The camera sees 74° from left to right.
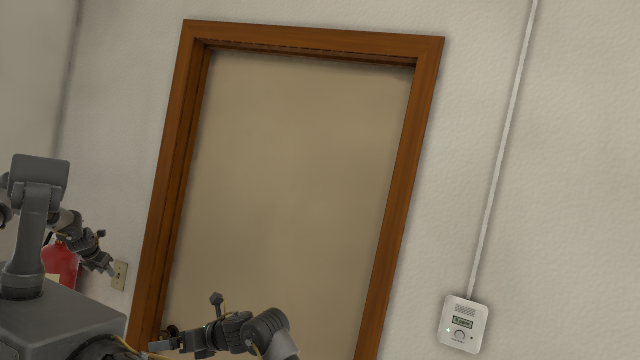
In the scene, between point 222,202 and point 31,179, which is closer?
point 31,179

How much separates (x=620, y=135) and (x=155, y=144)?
1463mm

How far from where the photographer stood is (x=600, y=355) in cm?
101.3

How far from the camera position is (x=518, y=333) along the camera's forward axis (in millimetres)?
1085

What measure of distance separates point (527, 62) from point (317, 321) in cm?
99.1

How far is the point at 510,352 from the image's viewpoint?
3.580ft

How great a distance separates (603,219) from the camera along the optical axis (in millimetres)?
1018

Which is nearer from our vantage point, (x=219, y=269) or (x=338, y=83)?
(x=338, y=83)

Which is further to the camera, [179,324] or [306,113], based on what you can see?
[179,324]

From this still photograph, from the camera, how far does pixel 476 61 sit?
3.761 ft

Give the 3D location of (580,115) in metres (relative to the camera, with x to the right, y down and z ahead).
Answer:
(0.642, -0.159, 1.044)

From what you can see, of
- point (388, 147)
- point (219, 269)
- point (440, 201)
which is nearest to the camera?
point (440, 201)

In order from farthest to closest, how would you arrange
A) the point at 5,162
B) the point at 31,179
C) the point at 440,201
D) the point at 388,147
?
1. the point at 5,162
2. the point at 388,147
3. the point at 440,201
4. the point at 31,179

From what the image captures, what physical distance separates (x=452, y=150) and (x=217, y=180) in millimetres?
858

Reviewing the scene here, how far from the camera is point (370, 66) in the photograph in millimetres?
1352

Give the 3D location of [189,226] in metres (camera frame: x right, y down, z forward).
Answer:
(-0.501, 0.178, 1.627)

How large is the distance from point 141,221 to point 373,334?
3.178ft

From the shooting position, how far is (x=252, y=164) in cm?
152.0

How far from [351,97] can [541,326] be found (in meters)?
0.840

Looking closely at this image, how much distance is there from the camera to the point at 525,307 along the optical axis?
42.53 inches

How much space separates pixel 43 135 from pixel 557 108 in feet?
6.217

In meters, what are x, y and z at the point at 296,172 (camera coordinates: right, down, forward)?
(-0.080, -0.026, 1.448)

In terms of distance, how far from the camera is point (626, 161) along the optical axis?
3.292 feet
